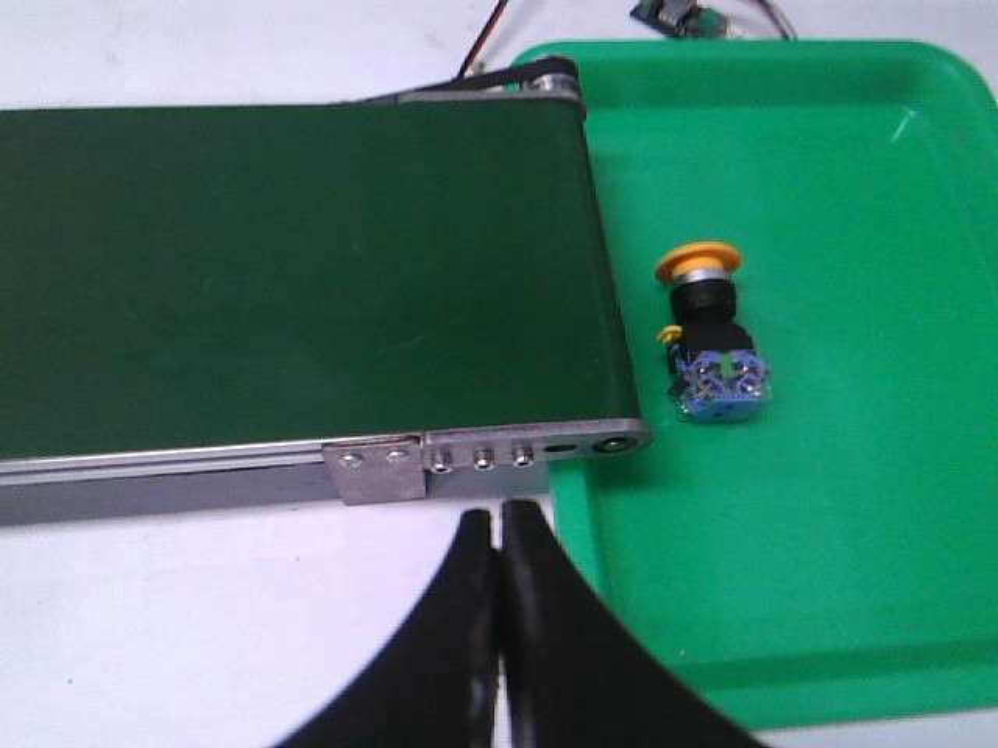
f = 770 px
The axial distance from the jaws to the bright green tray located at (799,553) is 0.170 m.
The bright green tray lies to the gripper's right.
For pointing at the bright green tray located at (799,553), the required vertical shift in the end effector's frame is down.
